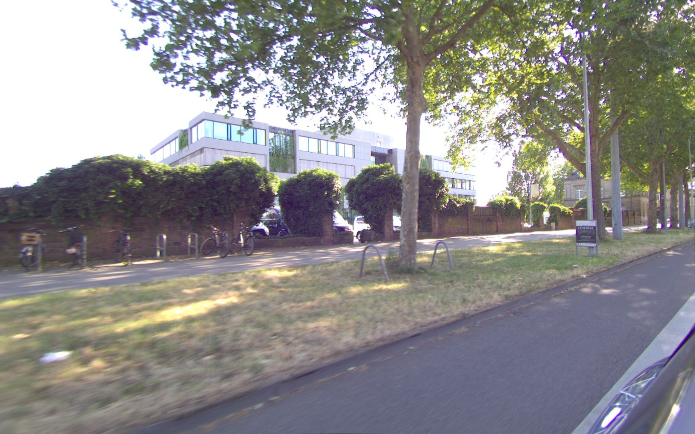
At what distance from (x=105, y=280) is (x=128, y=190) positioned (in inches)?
209

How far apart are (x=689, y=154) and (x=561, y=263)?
39.1 m

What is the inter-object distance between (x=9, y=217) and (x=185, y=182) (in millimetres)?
5083

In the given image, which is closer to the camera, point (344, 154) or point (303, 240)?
point (303, 240)

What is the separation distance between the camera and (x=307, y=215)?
1814 centimetres

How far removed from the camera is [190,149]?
52178mm

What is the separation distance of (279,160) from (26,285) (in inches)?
1961

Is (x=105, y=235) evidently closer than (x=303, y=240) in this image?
Yes

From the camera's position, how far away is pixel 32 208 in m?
11.2

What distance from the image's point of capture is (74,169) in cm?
1175

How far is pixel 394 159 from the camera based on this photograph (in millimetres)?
74874

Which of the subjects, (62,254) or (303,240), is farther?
(303,240)

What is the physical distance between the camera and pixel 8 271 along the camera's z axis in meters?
9.41

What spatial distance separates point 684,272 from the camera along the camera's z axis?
30.1 feet

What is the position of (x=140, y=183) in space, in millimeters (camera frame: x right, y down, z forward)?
(-7124, -1007, 12626)

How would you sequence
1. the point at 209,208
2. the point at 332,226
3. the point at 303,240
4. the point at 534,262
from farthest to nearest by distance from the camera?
the point at 332,226, the point at 303,240, the point at 209,208, the point at 534,262

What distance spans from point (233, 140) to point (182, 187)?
3976 centimetres

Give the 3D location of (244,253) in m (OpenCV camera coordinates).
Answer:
(-3.76, 1.49, 13.73)

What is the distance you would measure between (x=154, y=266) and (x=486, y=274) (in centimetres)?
895

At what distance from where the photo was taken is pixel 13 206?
432 inches

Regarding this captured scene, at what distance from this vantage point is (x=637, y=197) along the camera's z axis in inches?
2688

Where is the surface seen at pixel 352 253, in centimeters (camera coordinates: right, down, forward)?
(35, 148, 1365)

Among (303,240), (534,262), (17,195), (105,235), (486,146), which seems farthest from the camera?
(486,146)
